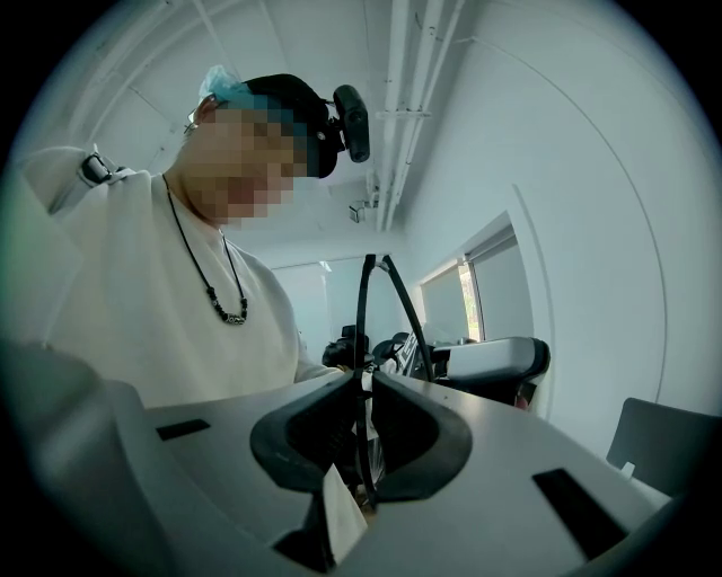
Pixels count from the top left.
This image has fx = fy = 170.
[INFO] point-to-point distance the surface at (243,240)–the surface at (326,233): 1.8m
[INFO] range to the surface at (463,224): 1.1m
[INFO] viewer distance to the surface at (326,233): 2.9m
[INFO] farther from viewpoint the surface at (486,162) vs the surface at (460,276): The surface at (460,276)
[INFO] the surface at (513,319) distance to camera: 0.9m
[INFO] camera depth of the surface at (441,227): 1.5m
[INFO] distance camera to the surface at (243,240): 2.9m
